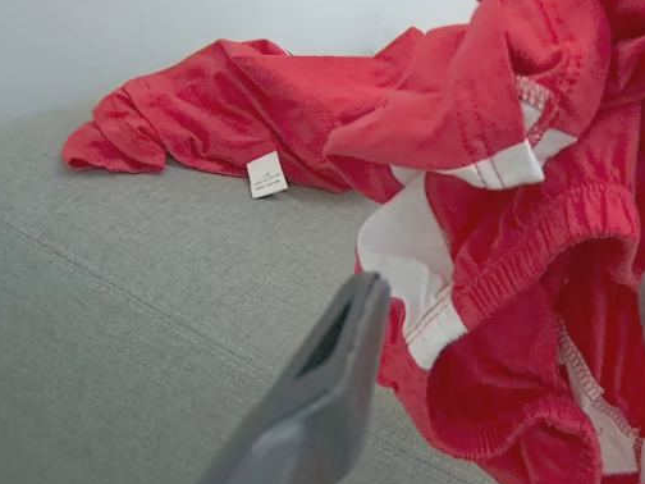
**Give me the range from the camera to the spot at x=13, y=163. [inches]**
19.3 inches

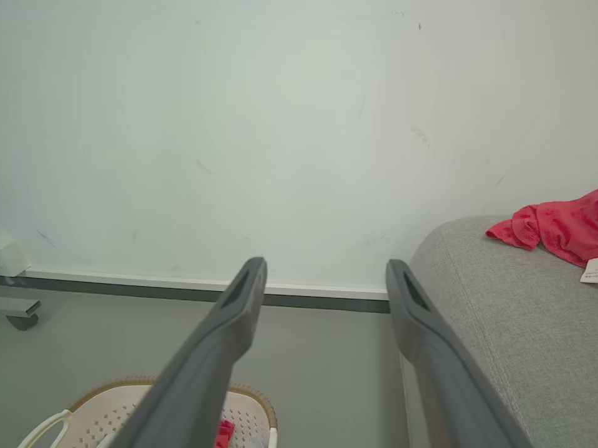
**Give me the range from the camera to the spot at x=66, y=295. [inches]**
34.7 inches

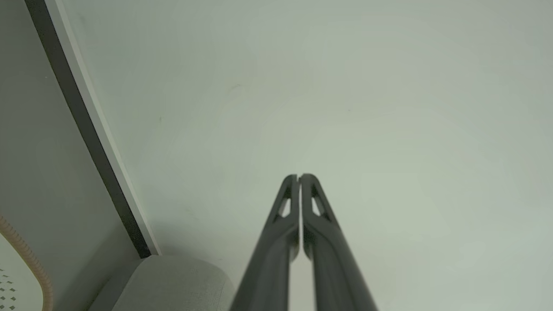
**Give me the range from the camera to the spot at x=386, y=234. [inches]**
29.1 inches

